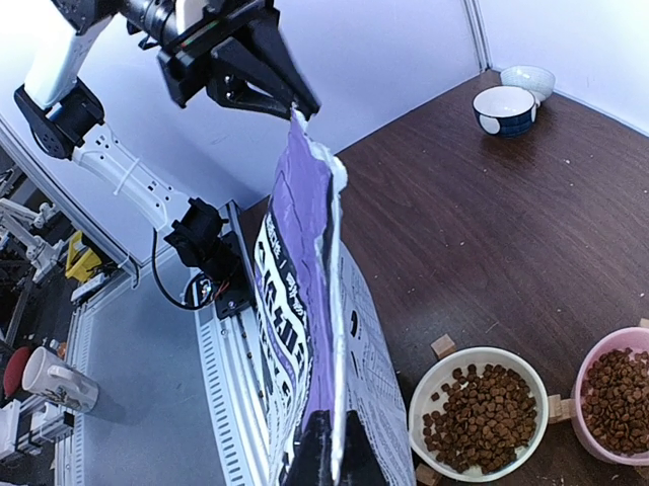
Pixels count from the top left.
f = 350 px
The gap from the gripper tips to the pink bowl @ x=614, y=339 is around 30 cm.
